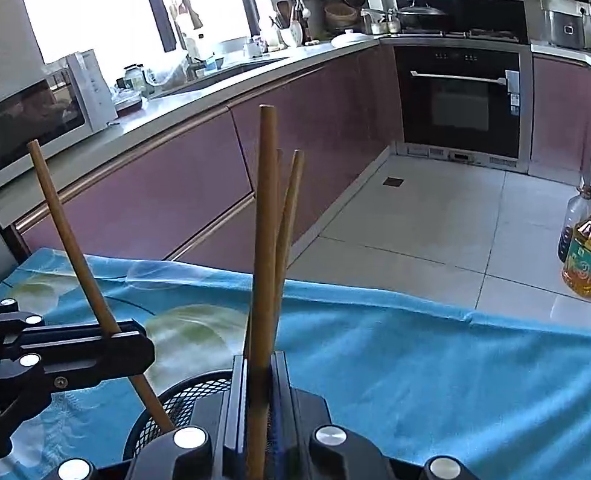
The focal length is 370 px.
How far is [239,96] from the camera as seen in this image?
1.14 meters

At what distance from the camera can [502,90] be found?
1.75 metres

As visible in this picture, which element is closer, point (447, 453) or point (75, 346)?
point (75, 346)

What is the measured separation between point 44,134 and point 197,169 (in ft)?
1.50

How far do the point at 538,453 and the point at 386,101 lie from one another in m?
2.27

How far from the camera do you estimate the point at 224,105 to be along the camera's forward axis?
42.99 inches

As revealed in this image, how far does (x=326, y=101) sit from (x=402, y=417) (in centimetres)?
158.0

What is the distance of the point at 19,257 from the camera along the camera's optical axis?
2.040 feet

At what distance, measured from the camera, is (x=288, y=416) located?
8.4 cm

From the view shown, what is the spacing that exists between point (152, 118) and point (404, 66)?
1.70m

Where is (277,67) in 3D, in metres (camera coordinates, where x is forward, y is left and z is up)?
(1.260, 0.052, 0.636)

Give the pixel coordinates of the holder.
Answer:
(148, 435)

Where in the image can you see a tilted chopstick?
[67,235]

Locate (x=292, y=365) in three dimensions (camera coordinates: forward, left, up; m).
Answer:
(0.284, 0.001, -0.100)

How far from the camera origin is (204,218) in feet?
3.60

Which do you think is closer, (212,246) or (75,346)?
(75,346)

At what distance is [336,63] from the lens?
1643 mm

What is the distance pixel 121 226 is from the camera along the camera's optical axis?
33.45 inches

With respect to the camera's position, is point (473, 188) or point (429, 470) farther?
point (473, 188)
